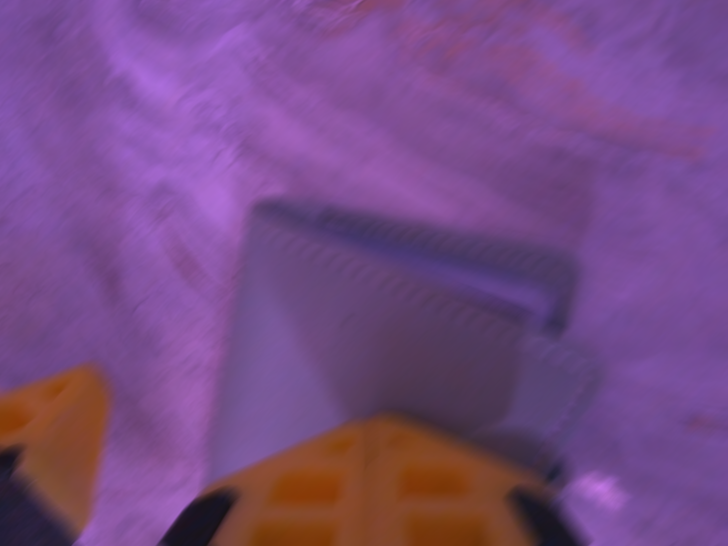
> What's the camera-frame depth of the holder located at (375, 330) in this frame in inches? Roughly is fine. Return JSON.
{"estimate_in": 4}
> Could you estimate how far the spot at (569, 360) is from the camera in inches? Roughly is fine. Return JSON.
{"estimate_in": 3}
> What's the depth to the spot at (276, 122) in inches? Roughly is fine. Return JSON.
{"estimate_in": 4}
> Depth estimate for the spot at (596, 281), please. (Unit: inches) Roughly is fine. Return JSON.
{"estimate_in": 3}
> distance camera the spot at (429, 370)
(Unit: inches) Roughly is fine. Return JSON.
{"estimate_in": 3}
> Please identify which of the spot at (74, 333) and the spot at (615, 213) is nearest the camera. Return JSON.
{"estimate": "spot at (615, 213)"}
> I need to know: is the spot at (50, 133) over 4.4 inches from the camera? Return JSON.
{"estimate": true}
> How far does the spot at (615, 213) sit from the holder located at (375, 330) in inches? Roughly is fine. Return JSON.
{"estimate_in": 2}
